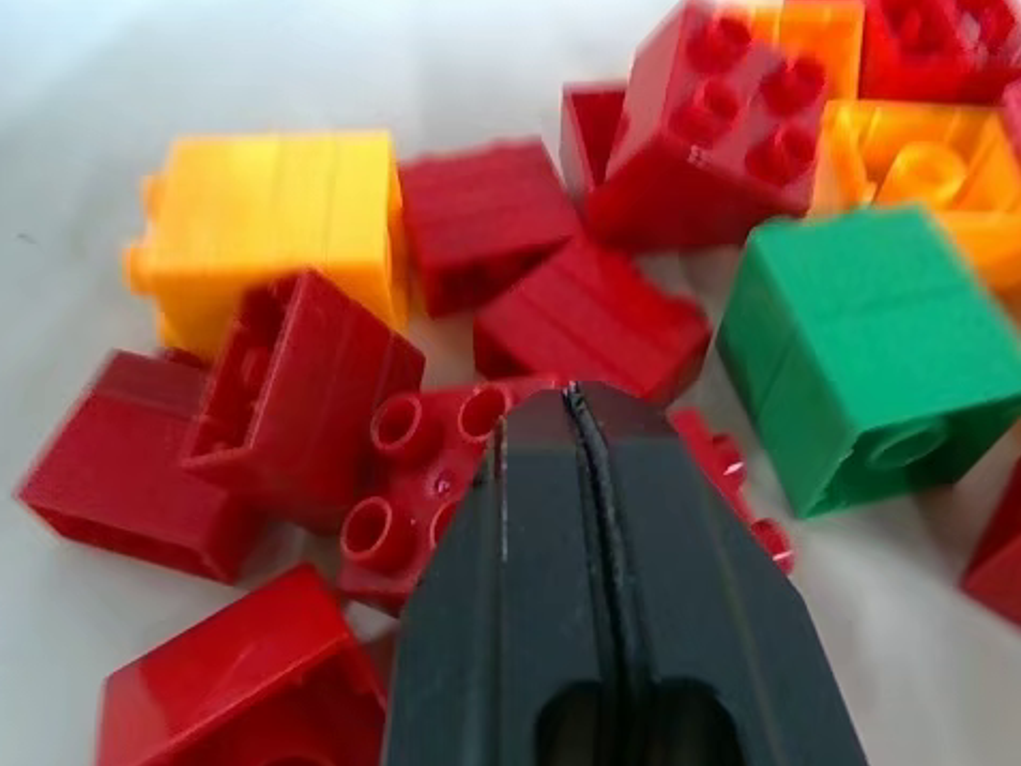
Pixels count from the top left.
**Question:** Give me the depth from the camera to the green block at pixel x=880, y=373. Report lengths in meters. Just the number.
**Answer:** 0.116

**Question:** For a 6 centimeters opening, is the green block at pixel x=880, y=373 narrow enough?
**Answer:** yes

